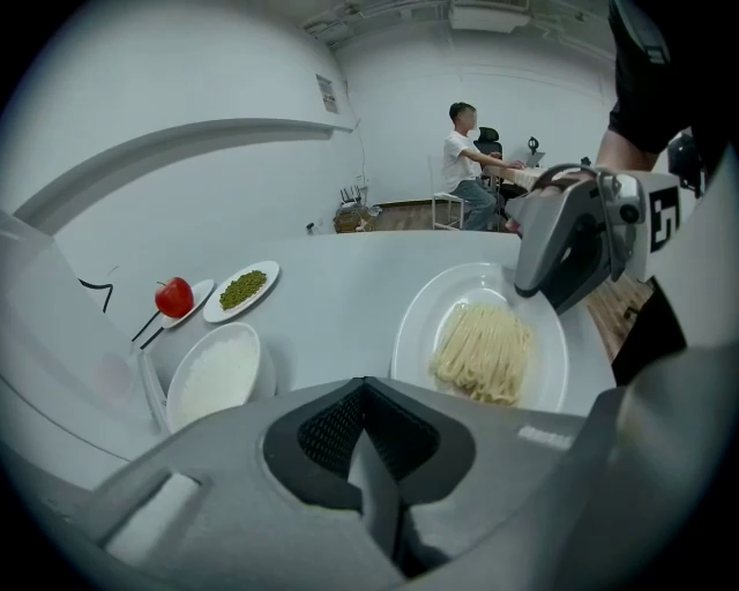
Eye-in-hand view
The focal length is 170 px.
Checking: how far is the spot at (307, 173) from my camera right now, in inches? 65.4
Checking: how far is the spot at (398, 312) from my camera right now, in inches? 6.6
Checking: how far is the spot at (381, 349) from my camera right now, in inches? 5.6
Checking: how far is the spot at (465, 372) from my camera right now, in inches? 4.0
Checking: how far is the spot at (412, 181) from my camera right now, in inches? 103.2
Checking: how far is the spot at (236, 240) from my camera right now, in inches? 41.3
